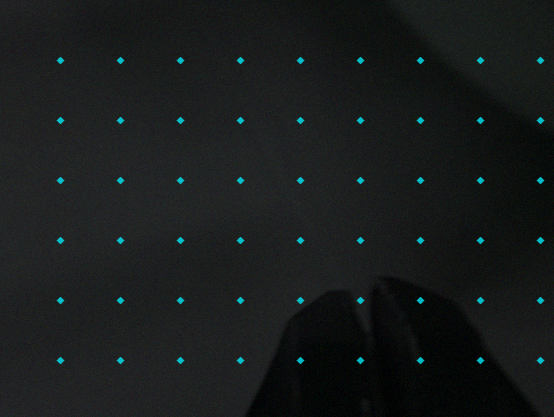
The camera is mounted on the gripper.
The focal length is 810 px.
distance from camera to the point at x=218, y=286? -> Approximately 14.9 centimetres
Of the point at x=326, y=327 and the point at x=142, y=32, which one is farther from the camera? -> The point at x=142, y=32
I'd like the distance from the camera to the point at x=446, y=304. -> Approximately 8.2 centimetres
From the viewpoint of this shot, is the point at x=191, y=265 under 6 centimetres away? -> Nope
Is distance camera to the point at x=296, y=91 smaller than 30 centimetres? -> Yep
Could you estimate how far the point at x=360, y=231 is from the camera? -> Approximately 15.9 centimetres
